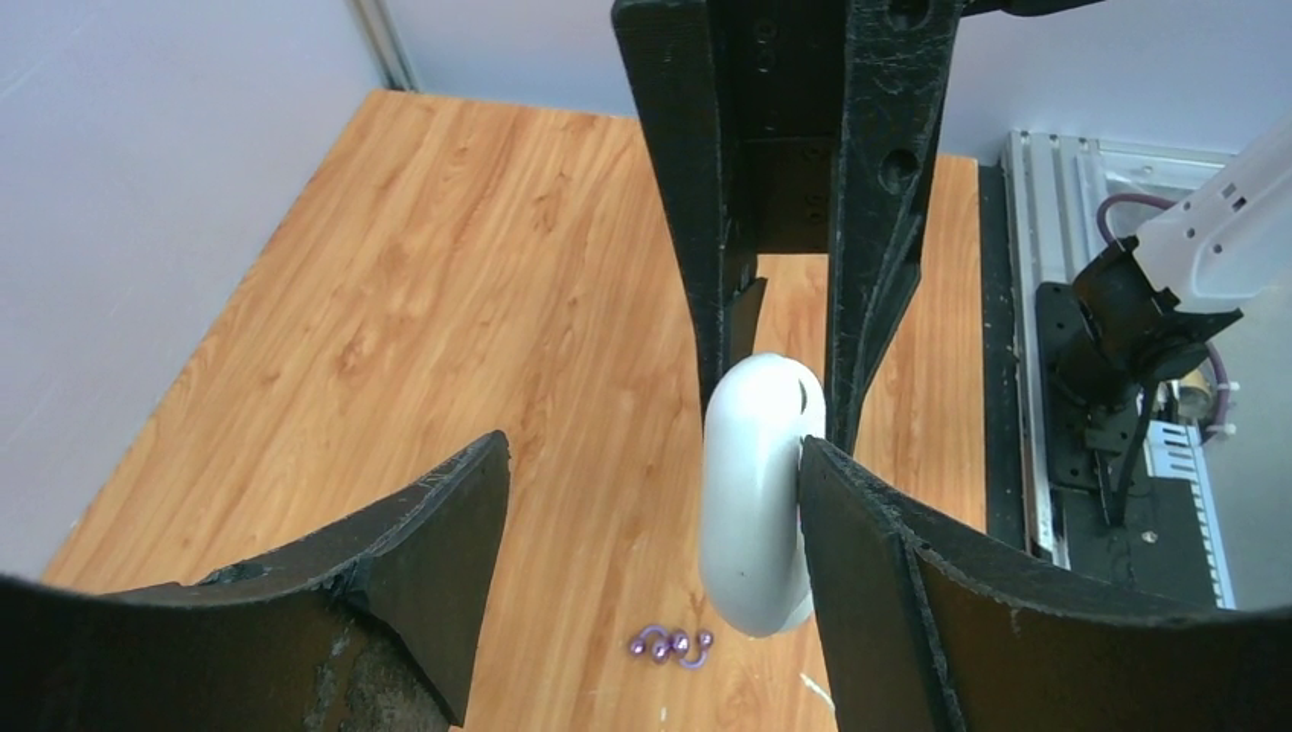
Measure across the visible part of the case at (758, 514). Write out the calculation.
Physical span ≈ 6.7 cm
Edge pixels: (751, 636), (769, 353)
Apparent span = sqrt((769 - 751)^2 + (636 - 353)^2) = 284 px
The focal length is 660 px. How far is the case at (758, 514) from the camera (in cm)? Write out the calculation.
Distance from the camera = focal length * physical span / apparent span = 660 * 6.7 / 284 = 15.6 cm
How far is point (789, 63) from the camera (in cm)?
15.7
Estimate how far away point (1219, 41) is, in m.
0.596
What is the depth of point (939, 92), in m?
0.138
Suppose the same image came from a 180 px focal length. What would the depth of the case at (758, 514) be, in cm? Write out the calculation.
Distance from the camera = focal length * physical span / apparent span = 180 * 6.7 / 284 = 4.2 cm
